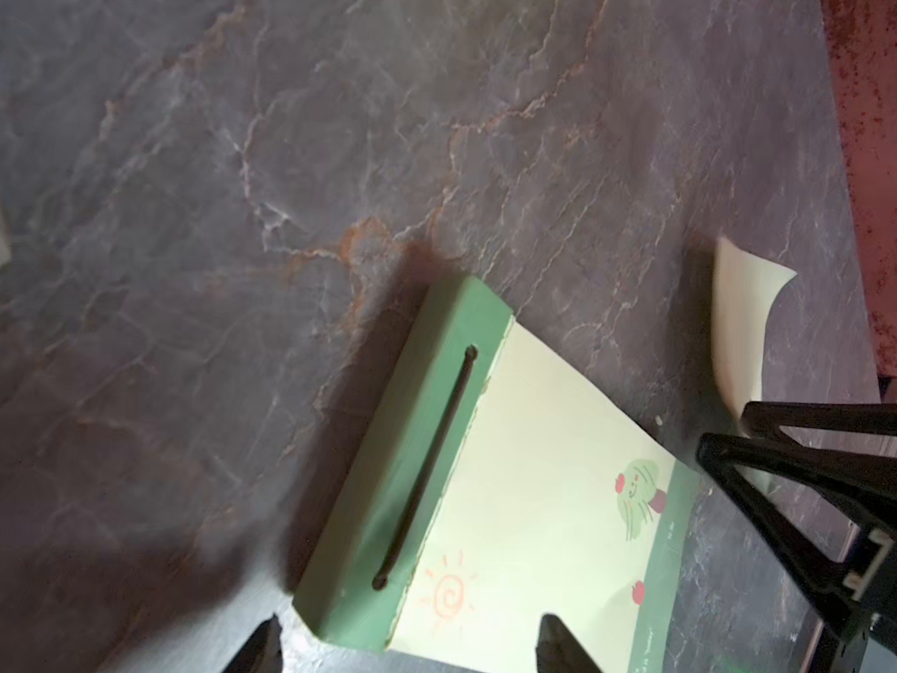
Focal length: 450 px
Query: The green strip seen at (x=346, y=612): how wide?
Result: around 0.9 inches
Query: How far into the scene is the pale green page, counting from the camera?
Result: around 5.5 inches
